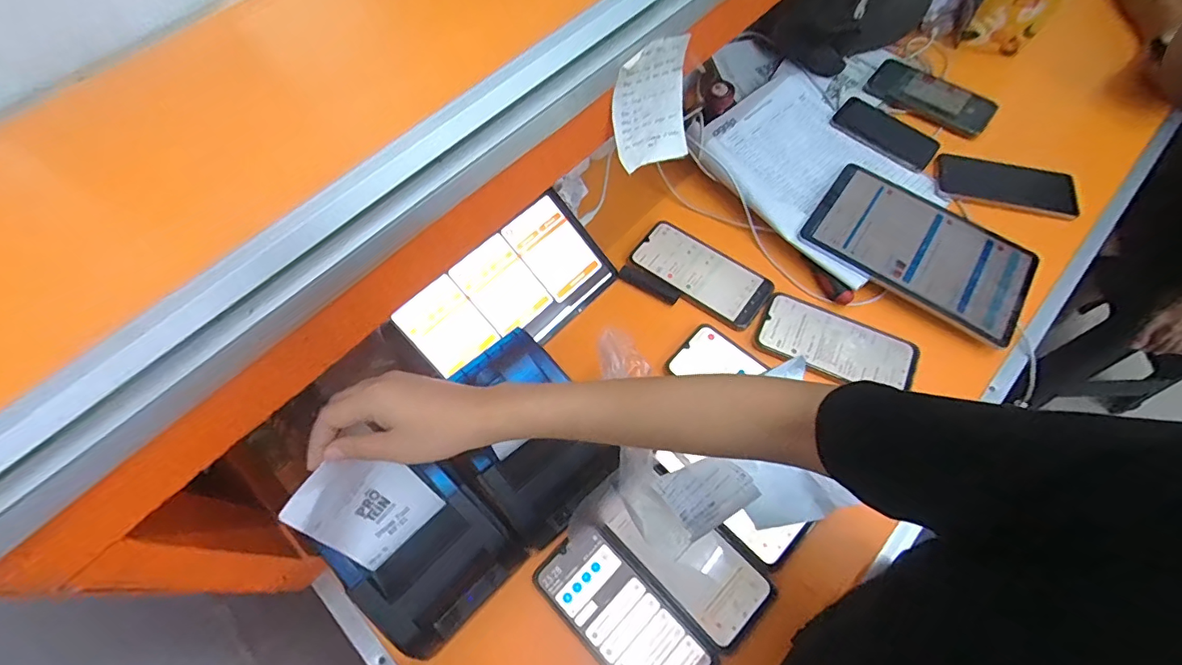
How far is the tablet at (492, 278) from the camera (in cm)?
58.9
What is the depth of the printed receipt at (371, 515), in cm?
38.8
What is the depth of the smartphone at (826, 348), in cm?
57.4
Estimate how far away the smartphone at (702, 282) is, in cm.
62.0
